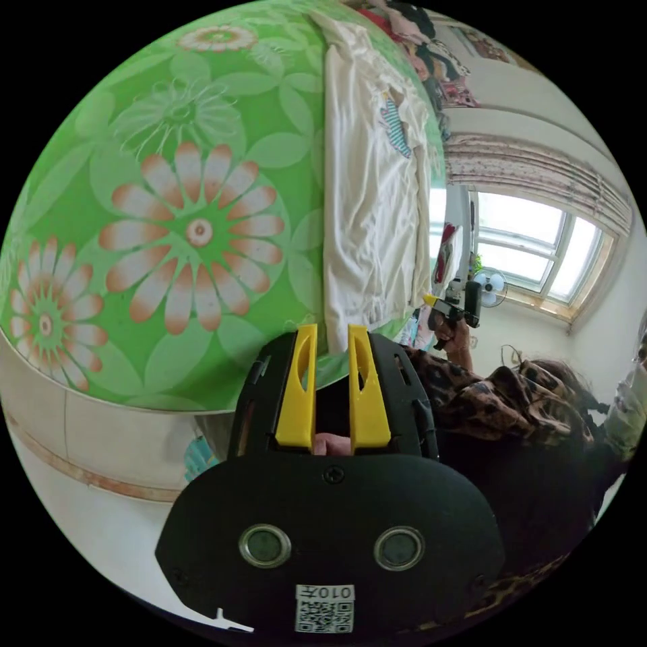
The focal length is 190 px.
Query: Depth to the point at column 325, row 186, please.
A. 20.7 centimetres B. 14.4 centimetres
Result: B.
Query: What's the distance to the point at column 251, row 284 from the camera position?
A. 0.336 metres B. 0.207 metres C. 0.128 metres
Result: C.
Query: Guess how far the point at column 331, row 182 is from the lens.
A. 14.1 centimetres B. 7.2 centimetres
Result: A.
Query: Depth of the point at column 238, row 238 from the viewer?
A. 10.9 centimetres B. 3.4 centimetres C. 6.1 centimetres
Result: A.
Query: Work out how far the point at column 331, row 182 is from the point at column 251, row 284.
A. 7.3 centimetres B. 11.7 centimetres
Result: B.
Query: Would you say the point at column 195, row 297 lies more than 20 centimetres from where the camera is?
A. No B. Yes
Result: A.
